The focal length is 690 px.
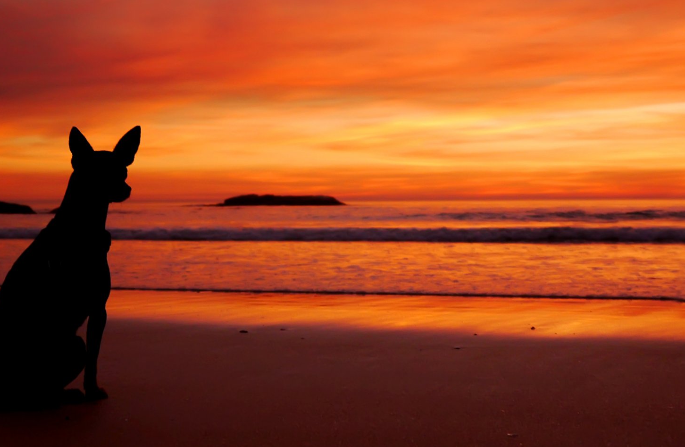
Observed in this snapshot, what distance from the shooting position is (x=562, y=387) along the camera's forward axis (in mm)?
4295

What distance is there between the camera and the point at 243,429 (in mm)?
3426

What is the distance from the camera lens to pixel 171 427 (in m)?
3.46

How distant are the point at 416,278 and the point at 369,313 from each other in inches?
148

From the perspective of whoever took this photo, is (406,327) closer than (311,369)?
No

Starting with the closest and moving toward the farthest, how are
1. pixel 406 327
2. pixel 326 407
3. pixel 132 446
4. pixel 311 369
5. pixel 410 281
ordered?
pixel 132 446 < pixel 326 407 < pixel 311 369 < pixel 406 327 < pixel 410 281

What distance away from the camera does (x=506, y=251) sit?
1649 centimetres

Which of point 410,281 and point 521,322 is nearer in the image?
point 521,322

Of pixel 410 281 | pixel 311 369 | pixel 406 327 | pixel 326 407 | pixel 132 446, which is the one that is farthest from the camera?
pixel 410 281

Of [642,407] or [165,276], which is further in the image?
[165,276]

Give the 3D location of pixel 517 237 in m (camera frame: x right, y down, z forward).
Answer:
(5.13, 0.40, 20.60)

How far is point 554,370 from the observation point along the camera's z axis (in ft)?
15.5

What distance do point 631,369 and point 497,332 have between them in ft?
5.39

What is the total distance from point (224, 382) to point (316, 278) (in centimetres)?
682

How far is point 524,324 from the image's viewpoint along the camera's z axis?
677 cm

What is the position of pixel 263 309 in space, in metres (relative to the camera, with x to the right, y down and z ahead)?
(-0.90, 0.98, 7.93)

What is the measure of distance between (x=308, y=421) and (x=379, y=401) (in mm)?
536

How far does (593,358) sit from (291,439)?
2790 mm

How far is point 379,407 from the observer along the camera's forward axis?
3.83 metres

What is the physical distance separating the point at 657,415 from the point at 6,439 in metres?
3.26

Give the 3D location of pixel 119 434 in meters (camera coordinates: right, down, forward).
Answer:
(-1.08, 1.02, 3.37)

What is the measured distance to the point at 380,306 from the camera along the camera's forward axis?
8.15 meters

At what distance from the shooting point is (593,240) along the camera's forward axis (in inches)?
793
